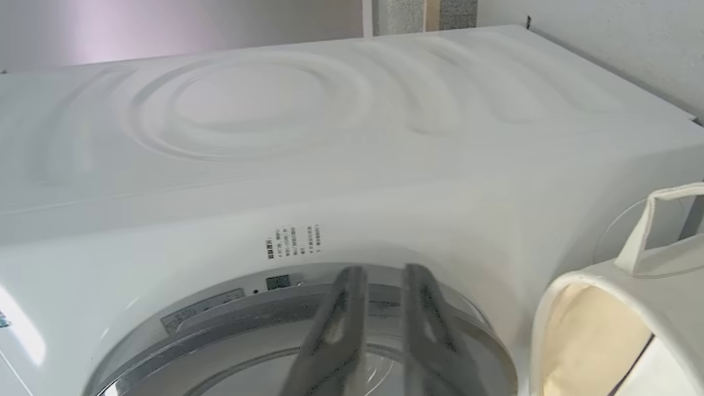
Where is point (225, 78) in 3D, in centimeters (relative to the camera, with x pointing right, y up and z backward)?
(-15.4, 14.6, -61.2)

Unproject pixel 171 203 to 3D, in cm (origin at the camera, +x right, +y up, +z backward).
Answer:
(-14.4, -0.5, -39.8)

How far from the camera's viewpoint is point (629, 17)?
24.17 inches

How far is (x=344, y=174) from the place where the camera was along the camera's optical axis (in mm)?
431

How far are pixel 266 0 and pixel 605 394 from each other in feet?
3.731

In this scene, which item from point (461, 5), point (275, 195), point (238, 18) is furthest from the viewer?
point (238, 18)

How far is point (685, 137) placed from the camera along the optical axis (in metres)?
0.467

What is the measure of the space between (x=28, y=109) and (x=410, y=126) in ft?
1.376

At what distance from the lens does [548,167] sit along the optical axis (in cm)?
44.2

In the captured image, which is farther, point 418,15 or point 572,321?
point 418,15

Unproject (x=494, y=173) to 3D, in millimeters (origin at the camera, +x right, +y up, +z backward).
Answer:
(129, 22, -433)

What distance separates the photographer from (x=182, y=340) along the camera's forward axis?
1.319 ft

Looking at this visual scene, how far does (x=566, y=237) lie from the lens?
496 millimetres

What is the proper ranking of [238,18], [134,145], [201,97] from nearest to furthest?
[134,145]
[201,97]
[238,18]

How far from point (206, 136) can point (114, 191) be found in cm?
10.8

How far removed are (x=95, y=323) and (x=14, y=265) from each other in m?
0.082

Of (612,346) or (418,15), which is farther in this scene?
(418,15)

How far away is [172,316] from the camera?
429mm

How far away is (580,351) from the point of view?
0.544m

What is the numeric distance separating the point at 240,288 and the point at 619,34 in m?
0.582

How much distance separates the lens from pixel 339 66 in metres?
0.650

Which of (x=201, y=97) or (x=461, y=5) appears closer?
(x=201, y=97)

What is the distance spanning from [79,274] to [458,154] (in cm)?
34.0
